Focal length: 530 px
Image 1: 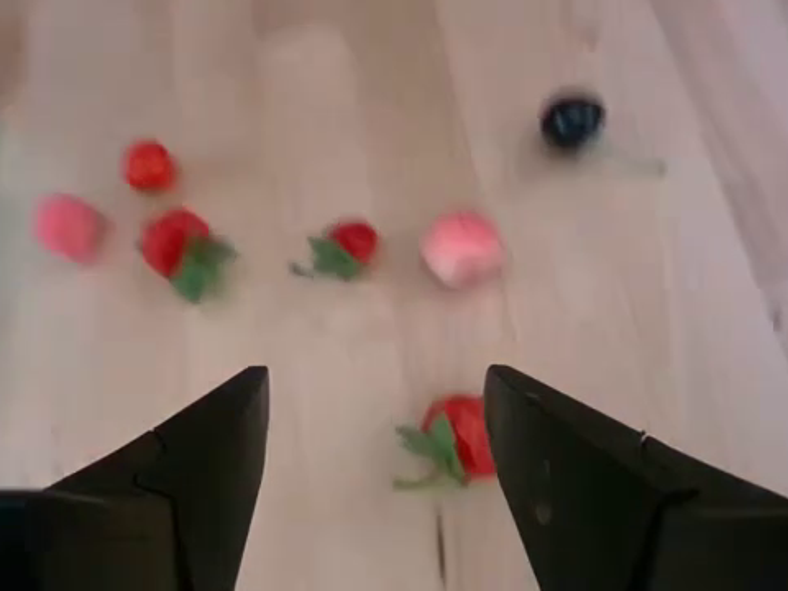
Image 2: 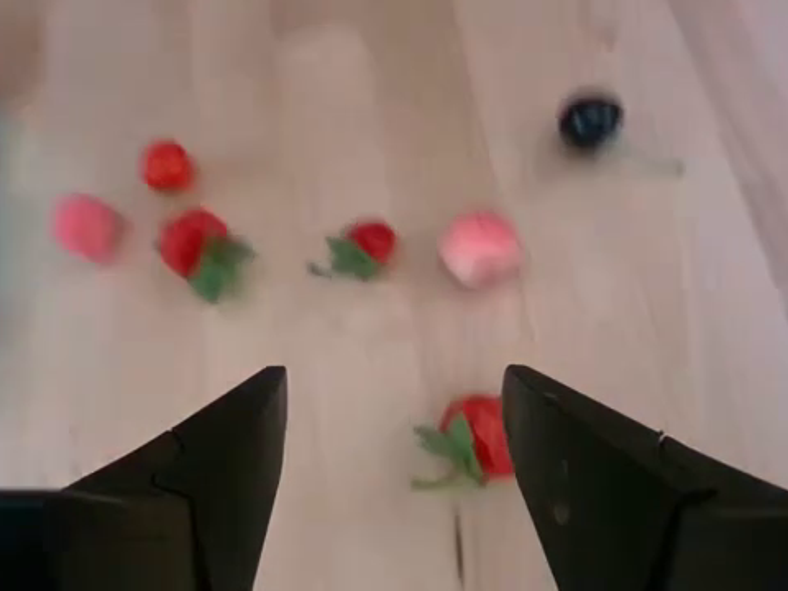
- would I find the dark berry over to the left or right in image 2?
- right
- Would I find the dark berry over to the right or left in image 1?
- right
